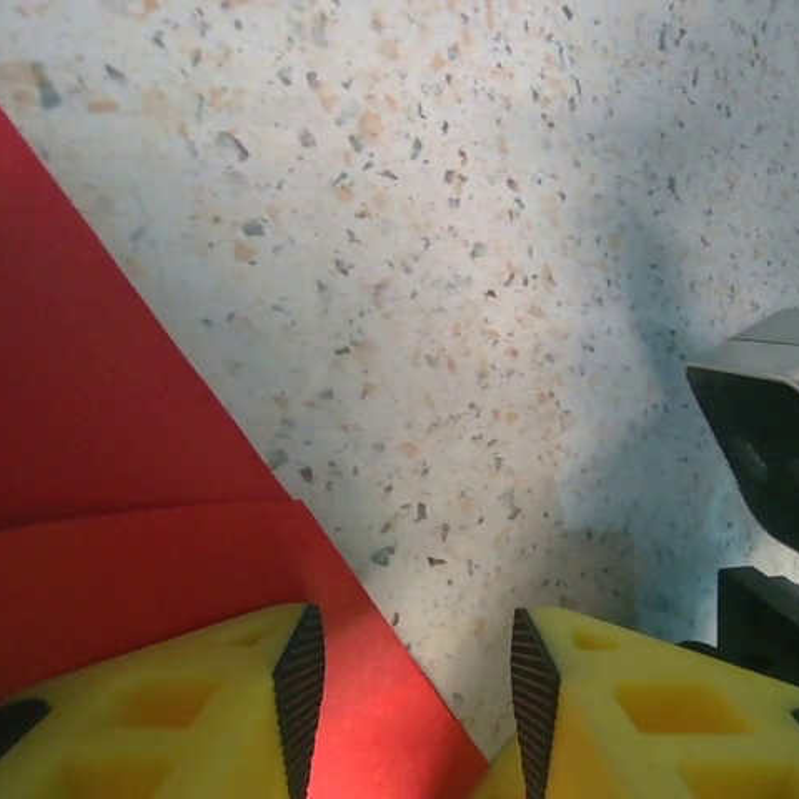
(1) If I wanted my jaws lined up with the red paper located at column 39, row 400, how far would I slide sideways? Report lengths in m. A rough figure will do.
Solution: left 0.04
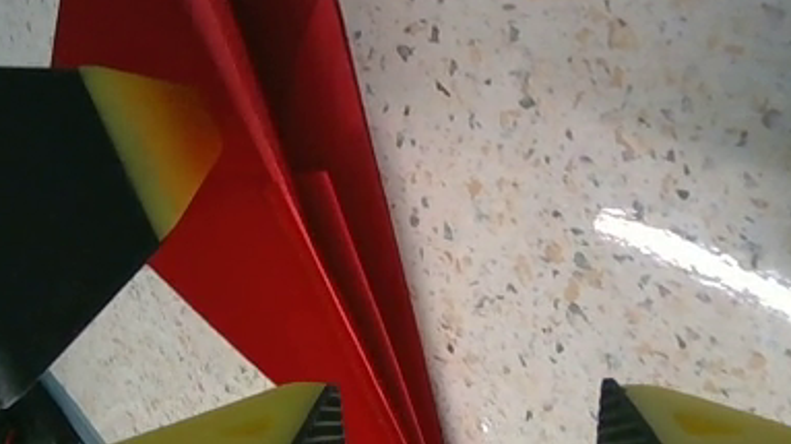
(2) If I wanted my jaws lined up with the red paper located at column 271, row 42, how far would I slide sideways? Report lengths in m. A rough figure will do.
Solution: left 0.04
